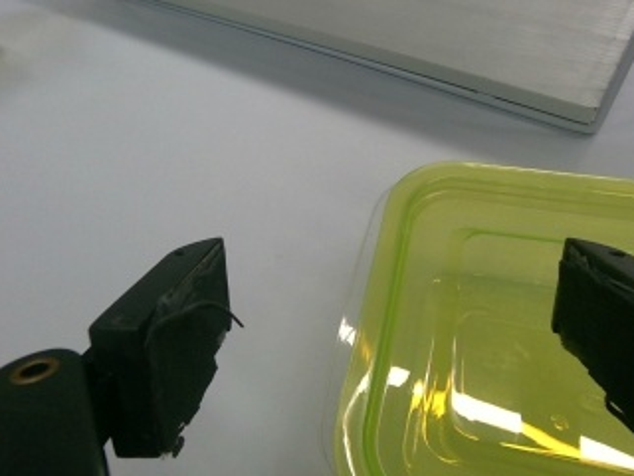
nearest pick (point (60, 268), the translucent yellow-green plastic container at (500, 336)) = The translucent yellow-green plastic container at (500, 336).
